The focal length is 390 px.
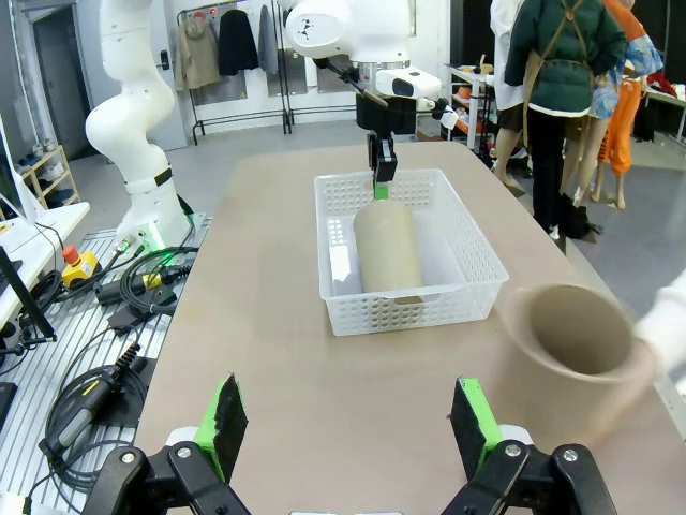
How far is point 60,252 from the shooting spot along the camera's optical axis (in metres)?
0.89

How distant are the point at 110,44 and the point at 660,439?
3.456ft

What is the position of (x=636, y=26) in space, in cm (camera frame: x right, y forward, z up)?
(143.6, 123.6, 120.6)

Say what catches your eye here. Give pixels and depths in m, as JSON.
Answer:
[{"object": "basket", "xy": [413, 311], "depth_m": 0.429}]

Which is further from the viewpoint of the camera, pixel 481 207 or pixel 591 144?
pixel 591 144

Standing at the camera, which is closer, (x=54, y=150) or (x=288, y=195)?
(x=288, y=195)

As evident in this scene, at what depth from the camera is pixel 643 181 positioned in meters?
2.69

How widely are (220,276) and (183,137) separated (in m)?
3.69

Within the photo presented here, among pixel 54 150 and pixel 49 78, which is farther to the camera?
pixel 49 78

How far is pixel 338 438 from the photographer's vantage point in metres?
0.35

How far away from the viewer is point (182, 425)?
1.194ft

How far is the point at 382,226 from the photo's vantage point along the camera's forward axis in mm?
484

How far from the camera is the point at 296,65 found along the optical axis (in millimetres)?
3481

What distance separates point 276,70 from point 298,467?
12.443ft

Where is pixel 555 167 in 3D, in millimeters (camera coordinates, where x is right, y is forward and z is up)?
(1089, 1758, 534)

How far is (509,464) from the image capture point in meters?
0.08

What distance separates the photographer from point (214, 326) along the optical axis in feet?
1.57

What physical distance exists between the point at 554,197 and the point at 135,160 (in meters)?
1.95
